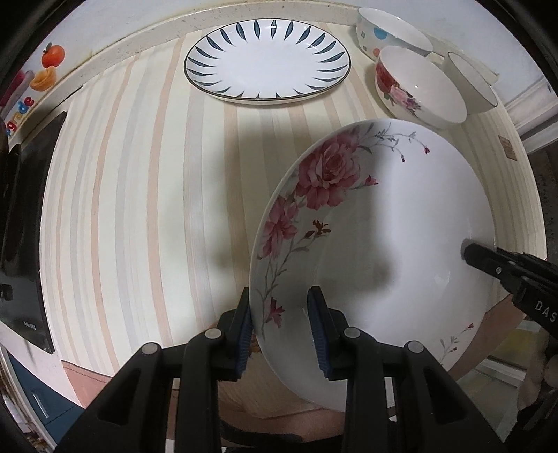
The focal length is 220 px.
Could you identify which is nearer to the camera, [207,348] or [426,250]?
[207,348]

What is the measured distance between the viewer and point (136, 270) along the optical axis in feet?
0.536

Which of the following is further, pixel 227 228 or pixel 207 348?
pixel 227 228

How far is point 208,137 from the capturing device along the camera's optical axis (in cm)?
18.0

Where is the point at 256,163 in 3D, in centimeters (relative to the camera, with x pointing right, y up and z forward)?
(-2.0, 6.3, 17.8)

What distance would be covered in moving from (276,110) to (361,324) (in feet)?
0.692

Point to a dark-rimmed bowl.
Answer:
[472, 81]

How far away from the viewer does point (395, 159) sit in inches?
5.65

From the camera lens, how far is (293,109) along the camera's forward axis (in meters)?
0.186

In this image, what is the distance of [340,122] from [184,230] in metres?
0.181

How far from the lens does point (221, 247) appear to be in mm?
169

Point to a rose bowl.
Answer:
(418, 89)

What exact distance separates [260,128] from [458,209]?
0.200 m

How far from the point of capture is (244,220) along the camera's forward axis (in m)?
0.172

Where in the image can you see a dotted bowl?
(391,33)

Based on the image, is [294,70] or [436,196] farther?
[294,70]

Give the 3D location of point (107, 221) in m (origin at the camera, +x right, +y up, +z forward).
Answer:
(-0.179, 0.014, 0.167)

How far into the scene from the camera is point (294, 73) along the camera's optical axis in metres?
0.192

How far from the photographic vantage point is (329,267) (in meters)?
0.158

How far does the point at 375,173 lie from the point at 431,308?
0.454 feet
